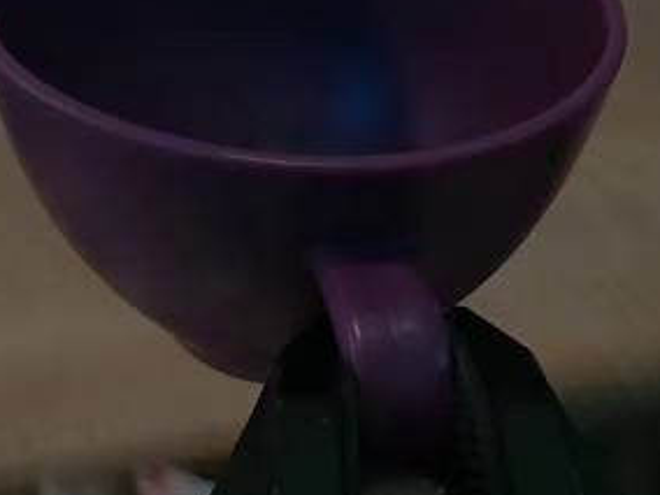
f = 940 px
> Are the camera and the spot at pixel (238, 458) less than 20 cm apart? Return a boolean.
True
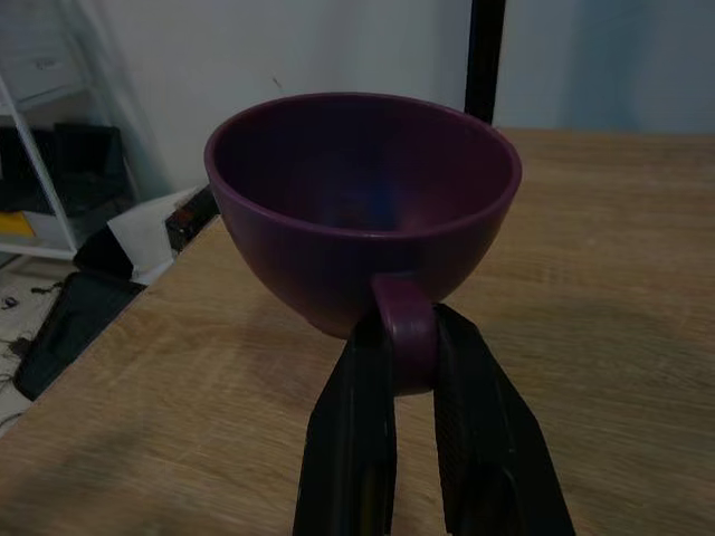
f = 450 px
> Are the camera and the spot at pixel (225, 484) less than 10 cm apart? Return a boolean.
False
